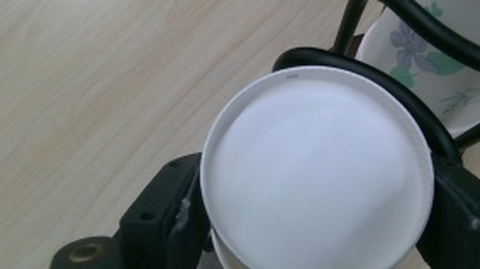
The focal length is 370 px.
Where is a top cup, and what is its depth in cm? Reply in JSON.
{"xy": [318, 173], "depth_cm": 8.0}
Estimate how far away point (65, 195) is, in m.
0.23
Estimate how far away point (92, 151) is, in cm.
23.4
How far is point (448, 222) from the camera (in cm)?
8.0
